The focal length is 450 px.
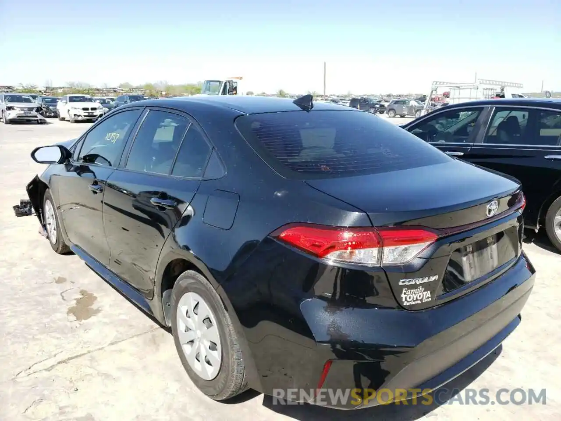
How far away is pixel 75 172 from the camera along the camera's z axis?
158 inches

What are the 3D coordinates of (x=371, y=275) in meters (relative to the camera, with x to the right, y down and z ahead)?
(0.38, 0.27, 1.88)

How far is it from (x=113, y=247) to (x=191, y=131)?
1198 mm

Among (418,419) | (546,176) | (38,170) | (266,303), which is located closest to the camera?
(266,303)

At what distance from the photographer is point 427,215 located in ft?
6.46

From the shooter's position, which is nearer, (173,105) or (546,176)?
(173,105)

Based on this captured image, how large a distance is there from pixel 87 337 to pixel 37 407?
759 mm

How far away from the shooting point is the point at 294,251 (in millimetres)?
1974

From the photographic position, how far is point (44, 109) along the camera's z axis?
34.5 m

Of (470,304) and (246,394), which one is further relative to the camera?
(246,394)

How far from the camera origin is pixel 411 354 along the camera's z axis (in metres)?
1.89

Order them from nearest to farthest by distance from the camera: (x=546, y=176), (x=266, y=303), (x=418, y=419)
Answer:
(x=266, y=303), (x=418, y=419), (x=546, y=176)

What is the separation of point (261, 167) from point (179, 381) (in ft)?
4.80

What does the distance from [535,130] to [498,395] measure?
3.46m

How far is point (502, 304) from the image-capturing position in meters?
2.35

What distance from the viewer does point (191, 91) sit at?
68.8m

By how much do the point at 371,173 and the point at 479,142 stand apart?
353 centimetres

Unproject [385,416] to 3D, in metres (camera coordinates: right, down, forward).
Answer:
(0.57, 1.13, 2.45)

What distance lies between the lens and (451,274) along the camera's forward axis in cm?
208

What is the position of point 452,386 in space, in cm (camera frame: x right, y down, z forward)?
(104, 106, 270)

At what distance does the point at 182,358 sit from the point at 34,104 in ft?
95.0

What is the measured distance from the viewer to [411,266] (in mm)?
1916

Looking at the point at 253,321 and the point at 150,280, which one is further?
the point at 150,280
